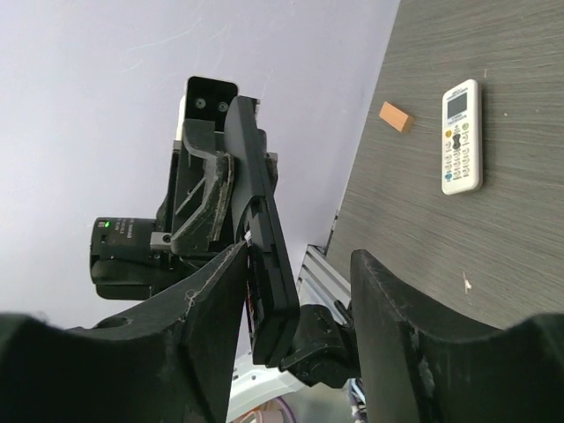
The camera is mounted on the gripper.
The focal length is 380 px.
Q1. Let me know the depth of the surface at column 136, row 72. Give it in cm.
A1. 61.2 cm

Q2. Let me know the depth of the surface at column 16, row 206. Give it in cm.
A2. 61.9 cm

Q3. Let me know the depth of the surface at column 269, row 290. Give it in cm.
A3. 12.5 cm

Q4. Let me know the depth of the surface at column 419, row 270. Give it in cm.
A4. 47.5 cm

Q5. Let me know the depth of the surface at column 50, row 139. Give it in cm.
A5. 60.6 cm

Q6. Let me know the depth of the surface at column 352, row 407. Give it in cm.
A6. 54.2 cm

